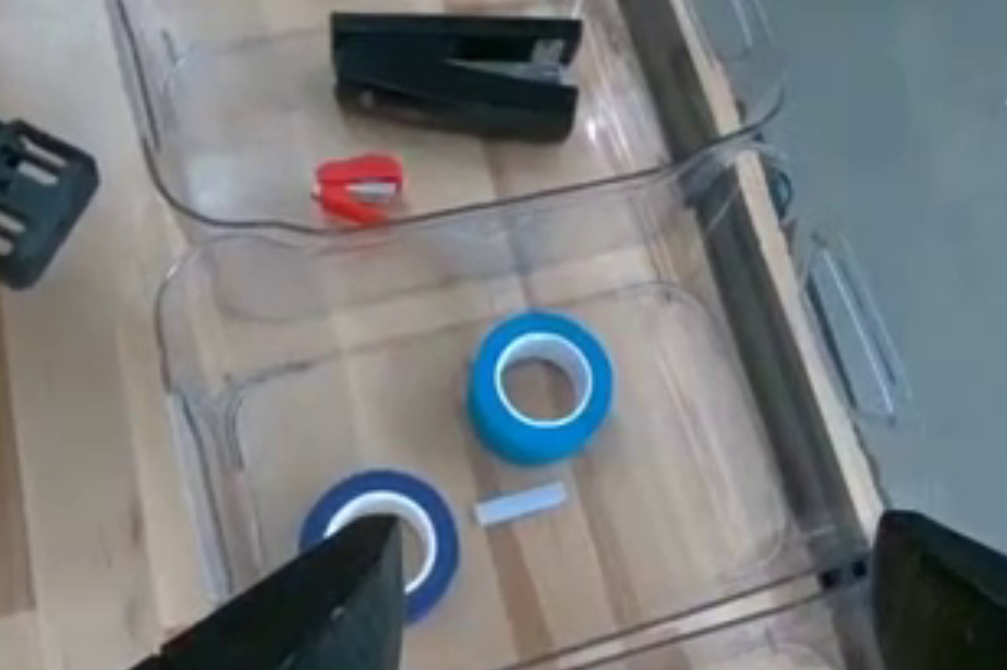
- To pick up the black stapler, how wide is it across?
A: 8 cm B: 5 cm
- B
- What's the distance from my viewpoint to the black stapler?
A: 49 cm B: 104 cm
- A
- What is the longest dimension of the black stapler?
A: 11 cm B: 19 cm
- A
